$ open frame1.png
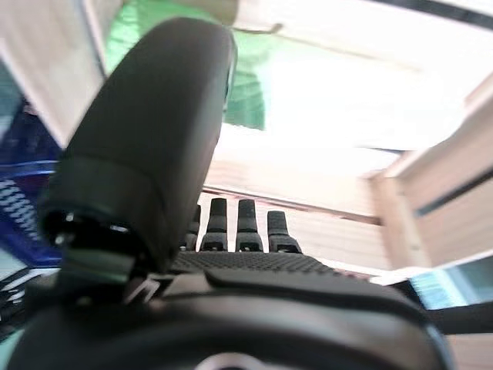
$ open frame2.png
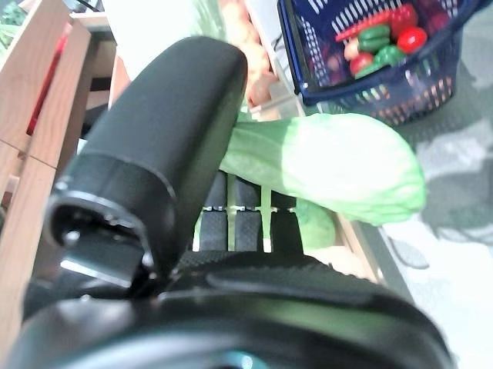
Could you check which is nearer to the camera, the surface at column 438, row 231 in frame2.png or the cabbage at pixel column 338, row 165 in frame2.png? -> That's the cabbage at pixel column 338, row 165 in frame2.png.
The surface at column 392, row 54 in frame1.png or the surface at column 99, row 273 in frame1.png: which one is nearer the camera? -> The surface at column 99, row 273 in frame1.png is nearer the lens.
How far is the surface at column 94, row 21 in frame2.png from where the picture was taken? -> Around 0.584 m.
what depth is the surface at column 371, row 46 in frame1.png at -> About 0.200 m from the camera.
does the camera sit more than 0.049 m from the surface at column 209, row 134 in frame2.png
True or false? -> True.
